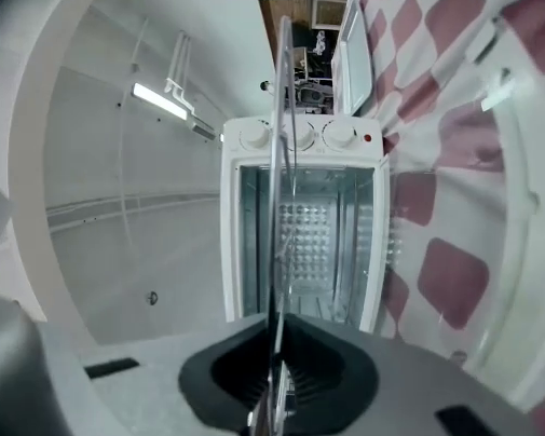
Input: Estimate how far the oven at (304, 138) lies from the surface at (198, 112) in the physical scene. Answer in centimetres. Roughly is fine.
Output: Approximately 369 centimetres
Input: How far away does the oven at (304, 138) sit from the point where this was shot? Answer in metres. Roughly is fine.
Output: Approximately 0.22 metres
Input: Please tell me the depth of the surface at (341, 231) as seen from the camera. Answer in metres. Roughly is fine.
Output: Approximately 0.45 metres
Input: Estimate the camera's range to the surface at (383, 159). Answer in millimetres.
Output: Approximately 211 millimetres
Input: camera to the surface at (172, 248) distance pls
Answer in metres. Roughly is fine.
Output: Approximately 3.24 metres
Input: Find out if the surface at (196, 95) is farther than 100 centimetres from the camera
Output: Yes
